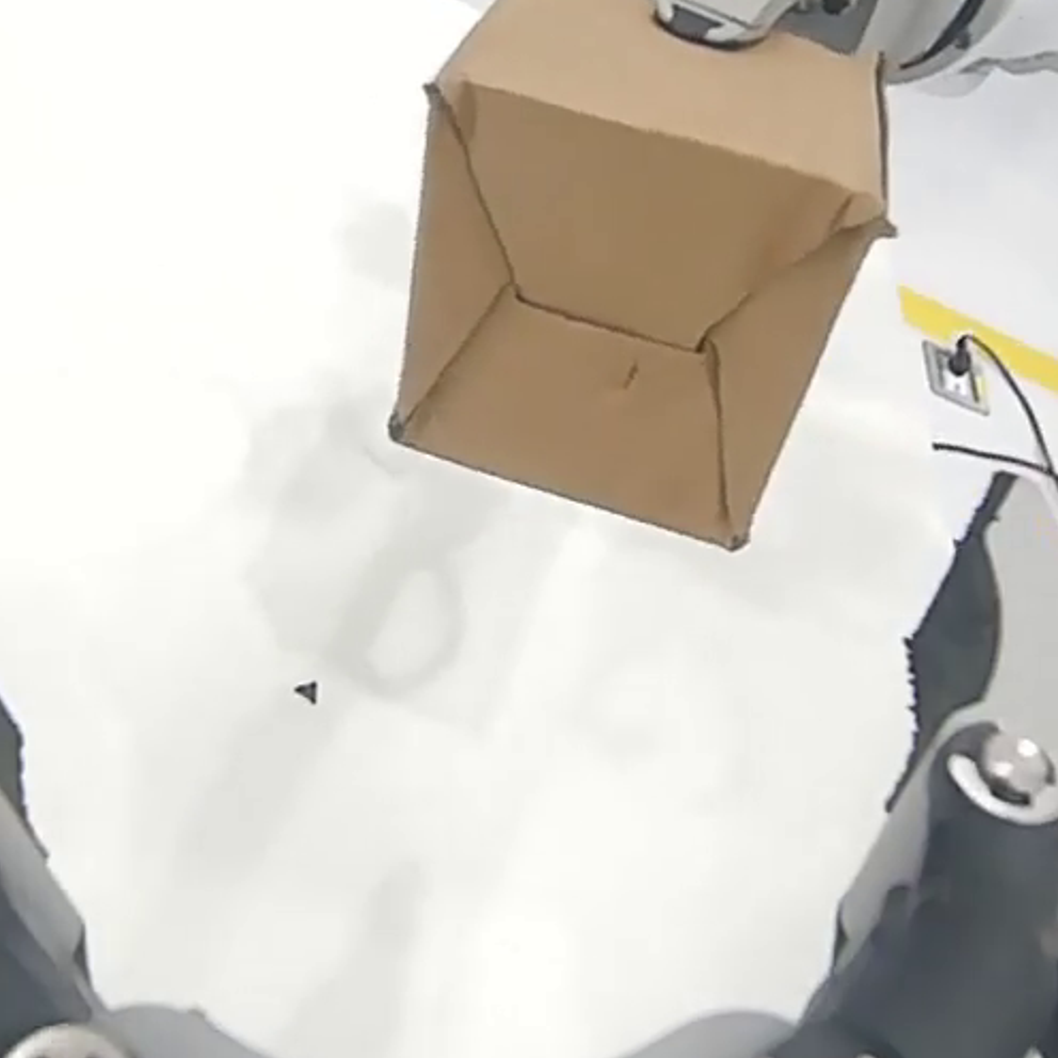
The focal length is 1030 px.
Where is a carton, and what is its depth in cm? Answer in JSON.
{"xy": [640, 248], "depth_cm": 17.8}
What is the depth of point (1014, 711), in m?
0.087
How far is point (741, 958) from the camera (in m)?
0.336
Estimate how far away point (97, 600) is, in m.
0.315
